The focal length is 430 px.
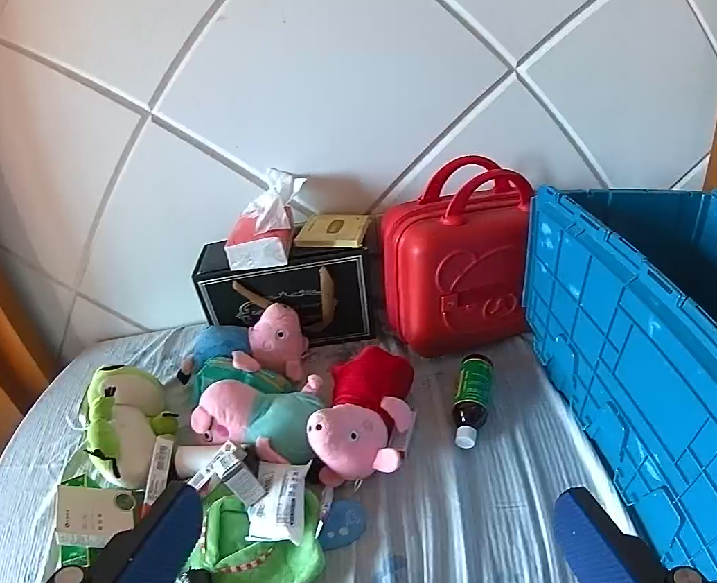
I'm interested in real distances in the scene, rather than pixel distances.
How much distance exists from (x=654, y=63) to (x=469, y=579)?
2.937 ft

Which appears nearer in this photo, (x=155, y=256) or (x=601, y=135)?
(x=601, y=135)

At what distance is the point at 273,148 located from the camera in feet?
2.195

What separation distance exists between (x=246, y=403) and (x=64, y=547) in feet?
1.104

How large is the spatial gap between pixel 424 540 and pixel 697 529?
0.312 meters

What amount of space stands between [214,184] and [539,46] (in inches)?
23.35

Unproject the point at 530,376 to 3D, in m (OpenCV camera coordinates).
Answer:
(0.275, 0.129, 0.633)

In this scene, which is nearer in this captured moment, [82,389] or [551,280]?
[551,280]

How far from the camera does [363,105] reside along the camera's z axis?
2.098 ft

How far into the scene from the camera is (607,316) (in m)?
0.388

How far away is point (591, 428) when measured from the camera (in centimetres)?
43.6

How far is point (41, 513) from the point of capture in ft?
1.579

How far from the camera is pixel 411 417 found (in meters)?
0.536

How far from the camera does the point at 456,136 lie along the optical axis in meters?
0.673

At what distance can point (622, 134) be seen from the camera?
0.659m

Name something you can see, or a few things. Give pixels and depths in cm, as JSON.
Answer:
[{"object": "frog plush", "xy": [125, 413], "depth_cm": 53.5}, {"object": "dark bottle", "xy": [473, 389], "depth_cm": 56.4}, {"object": "red case", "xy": [454, 274], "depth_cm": 58.3}, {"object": "pig plushes", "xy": [354, 434], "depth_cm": 48.2}, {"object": "blue crate", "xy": [686, 396], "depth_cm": 27.4}]

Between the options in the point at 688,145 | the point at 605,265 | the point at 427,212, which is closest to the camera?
the point at 605,265

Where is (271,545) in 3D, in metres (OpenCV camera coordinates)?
(-0.104, 0.286, 0.419)
